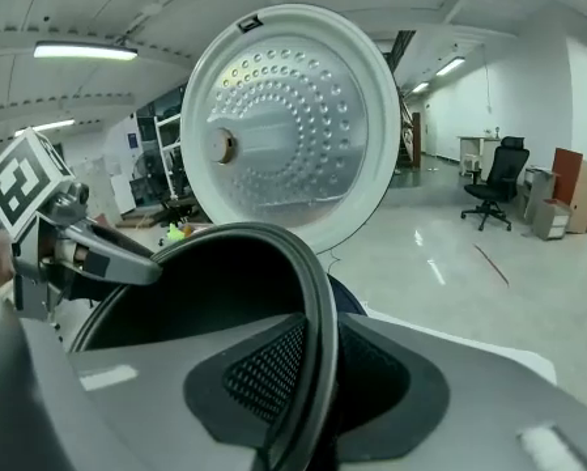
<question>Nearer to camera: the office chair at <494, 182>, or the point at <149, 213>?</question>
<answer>the office chair at <494, 182></answer>
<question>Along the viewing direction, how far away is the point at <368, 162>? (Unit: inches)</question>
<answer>~6.1 in</answer>
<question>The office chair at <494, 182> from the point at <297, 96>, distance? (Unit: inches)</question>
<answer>~114.7 in</answer>
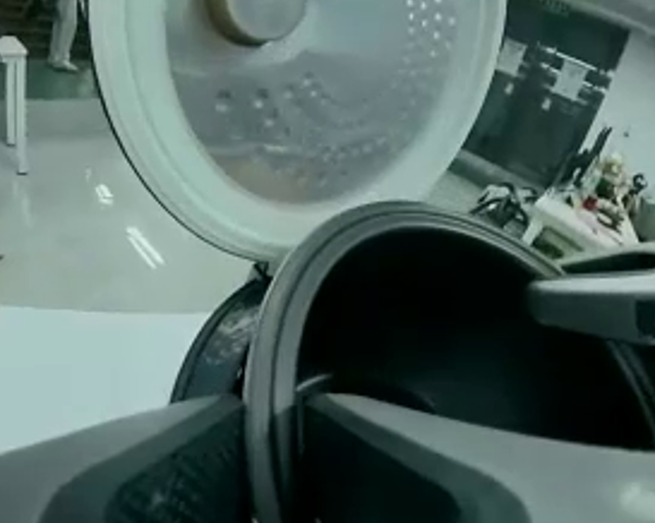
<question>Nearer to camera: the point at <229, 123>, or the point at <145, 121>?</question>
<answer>the point at <145, 121></answer>
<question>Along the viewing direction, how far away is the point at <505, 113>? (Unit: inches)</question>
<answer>~164.8 in</answer>
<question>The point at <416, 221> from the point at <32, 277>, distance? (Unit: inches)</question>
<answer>~62.3 in</answer>
